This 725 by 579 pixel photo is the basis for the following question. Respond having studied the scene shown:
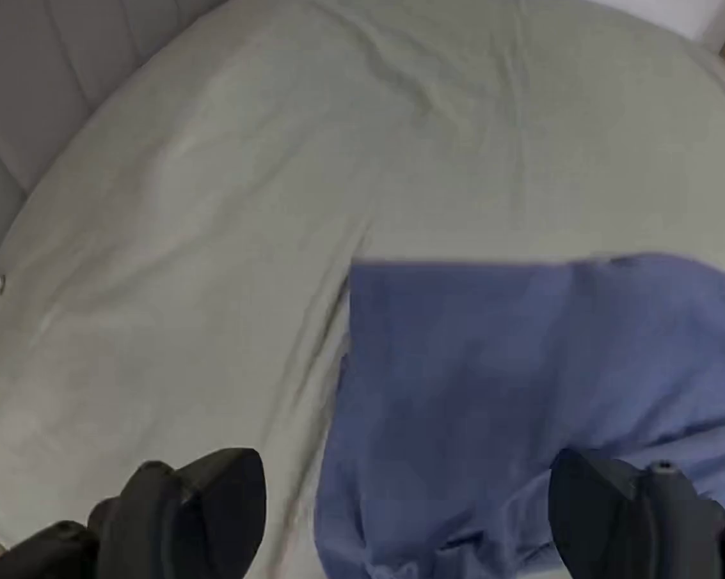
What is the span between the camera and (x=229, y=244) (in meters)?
0.238

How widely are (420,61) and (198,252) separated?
1.044ft

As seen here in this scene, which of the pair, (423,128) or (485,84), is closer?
(423,128)

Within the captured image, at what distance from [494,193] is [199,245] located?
0.213m

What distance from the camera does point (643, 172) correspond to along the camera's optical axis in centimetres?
25.9

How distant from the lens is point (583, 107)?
312 mm

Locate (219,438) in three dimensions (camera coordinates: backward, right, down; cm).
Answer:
(-17.3, -7.7, 7.7)

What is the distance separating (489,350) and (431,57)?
0.357 meters

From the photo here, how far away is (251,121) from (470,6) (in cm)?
48.0

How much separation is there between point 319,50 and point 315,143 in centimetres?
20.7

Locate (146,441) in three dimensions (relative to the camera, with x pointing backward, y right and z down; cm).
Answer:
(-17.3, -12.4, 8.4)

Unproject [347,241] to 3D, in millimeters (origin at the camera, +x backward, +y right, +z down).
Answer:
(-231, -10, -30)

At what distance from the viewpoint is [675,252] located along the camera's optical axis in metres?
0.212

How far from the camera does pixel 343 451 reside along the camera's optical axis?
0.166 metres

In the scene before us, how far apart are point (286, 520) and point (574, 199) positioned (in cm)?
28.4

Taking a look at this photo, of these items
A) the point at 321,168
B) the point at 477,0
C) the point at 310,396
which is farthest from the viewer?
the point at 477,0

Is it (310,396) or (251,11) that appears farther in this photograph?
(251,11)

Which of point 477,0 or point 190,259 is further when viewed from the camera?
point 477,0

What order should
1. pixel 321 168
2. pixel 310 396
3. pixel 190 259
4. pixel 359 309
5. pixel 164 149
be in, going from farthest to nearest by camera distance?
pixel 164 149 > pixel 321 168 > pixel 190 259 > pixel 359 309 > pixel 310 396

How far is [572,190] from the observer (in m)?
0.246

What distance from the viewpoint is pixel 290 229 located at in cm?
24.1

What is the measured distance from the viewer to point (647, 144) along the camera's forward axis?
11.12 inches

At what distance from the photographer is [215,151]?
0.295 m
